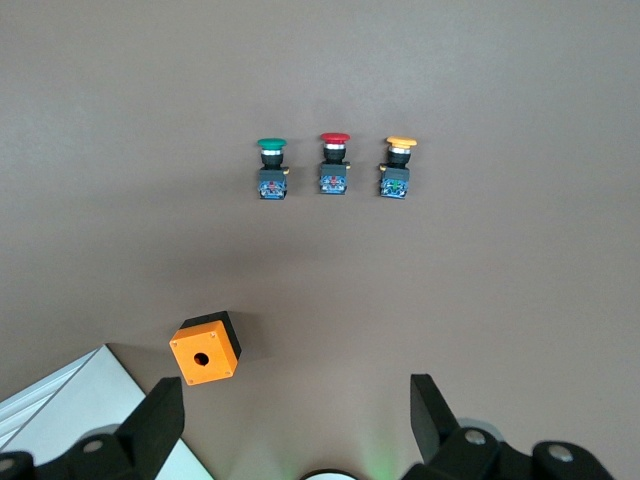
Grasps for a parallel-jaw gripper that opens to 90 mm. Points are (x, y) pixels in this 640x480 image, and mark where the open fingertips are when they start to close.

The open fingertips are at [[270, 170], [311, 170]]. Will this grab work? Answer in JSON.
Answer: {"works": false, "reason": "finger_hits_object"}

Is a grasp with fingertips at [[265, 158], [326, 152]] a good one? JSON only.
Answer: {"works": false, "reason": "blocked"}

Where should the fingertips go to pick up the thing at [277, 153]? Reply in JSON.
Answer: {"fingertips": [[254, 168], [295, 168]]}

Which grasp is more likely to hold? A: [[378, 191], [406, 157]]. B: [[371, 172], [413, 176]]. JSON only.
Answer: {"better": "B", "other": "finger_hits_object"}

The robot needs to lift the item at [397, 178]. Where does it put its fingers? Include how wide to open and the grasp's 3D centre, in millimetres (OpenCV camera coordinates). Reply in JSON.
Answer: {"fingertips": [[372, 164], [414, 169]], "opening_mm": 57, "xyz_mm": [96, -101, 522]}

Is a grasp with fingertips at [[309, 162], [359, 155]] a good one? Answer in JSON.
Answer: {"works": true}

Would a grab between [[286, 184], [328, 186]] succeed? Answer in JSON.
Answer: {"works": false, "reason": "finger_hits_object"}

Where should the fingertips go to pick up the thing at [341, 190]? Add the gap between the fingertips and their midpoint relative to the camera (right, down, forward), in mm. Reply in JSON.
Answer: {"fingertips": [[314, 162], [357, 164]], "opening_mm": 57, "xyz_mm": [18, -106, 522]}

